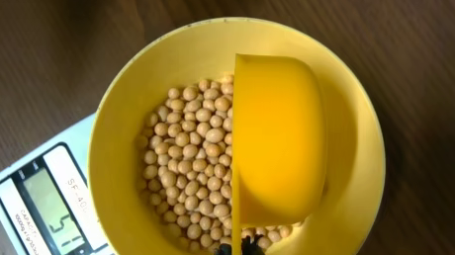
Q1. Should the camera swing right or left to carry the display away from the centre of the view?
A1. right

Q2. If the camera pans steadily, which direction, left or right, keeps the display in view the longest?
A2. left

